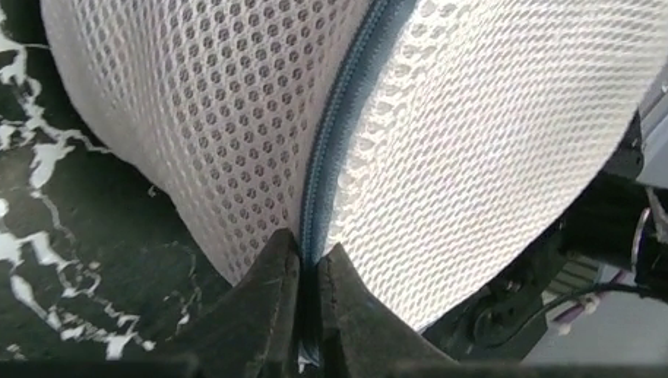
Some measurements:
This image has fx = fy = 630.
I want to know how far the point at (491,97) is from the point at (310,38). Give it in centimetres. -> 5.1
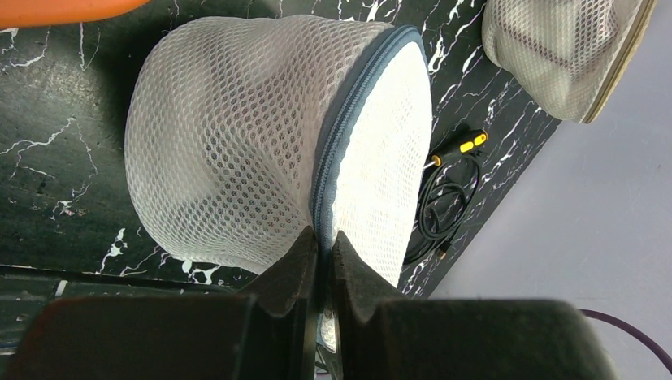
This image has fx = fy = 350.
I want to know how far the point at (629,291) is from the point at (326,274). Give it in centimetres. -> 66.5
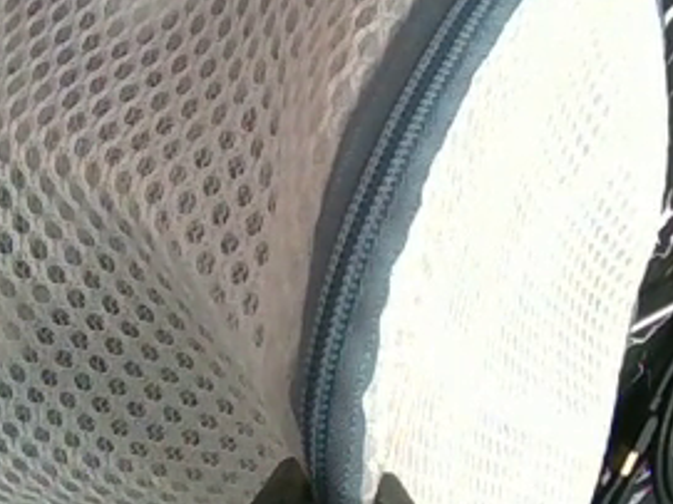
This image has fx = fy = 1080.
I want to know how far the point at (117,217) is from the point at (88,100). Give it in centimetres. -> 1.7
